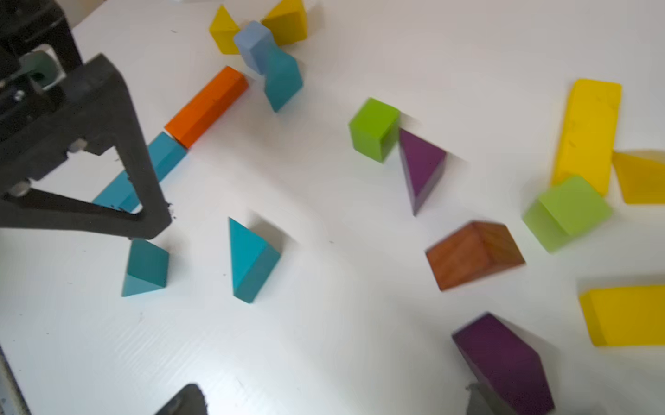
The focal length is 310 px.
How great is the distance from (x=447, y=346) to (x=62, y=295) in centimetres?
31.8

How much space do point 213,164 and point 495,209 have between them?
0.812 feet

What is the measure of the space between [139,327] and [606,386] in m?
0.317

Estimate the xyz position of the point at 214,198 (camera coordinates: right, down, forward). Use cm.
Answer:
(-10.6, -0.8, 28.3)

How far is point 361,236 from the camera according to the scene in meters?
0.241

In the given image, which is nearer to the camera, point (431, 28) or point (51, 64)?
point (51, 64)

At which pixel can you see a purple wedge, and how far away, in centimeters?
[504,363], 16.5 centimeters

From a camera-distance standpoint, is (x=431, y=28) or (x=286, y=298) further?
(x=431, y=28)

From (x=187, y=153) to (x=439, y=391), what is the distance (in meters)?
0.292

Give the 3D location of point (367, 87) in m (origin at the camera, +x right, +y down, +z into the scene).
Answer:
(0.033, -0.106, 0.306)

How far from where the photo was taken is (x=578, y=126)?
0.232 metres

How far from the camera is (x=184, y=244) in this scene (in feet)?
0.875

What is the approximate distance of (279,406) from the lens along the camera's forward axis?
0.199m

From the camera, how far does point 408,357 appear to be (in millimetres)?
198

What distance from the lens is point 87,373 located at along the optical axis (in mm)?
232

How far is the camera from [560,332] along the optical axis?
0.189 metres

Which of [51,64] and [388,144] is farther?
[388,144]

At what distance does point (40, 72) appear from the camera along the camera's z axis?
0.107 metres
